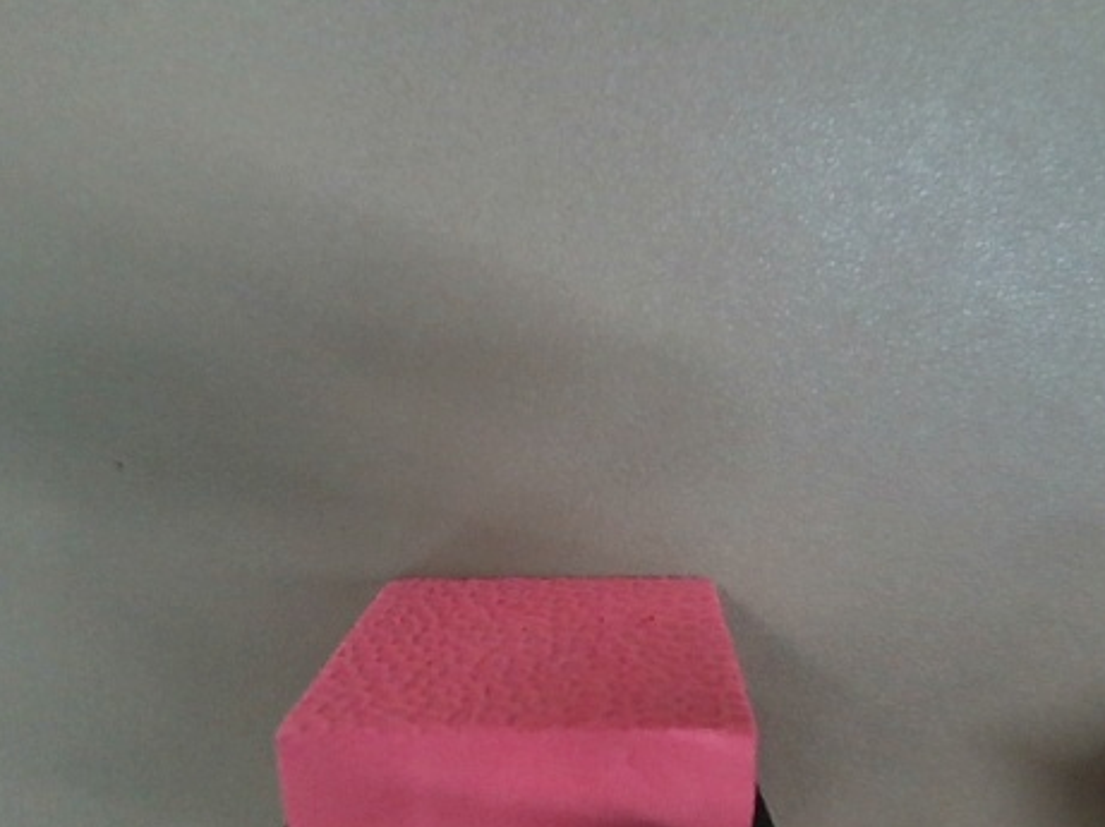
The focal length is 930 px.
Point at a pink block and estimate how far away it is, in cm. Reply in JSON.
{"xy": [516, 758], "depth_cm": 11.6}
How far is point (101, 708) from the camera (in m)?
0.17
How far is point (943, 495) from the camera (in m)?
0.17
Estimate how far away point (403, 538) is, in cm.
16.8
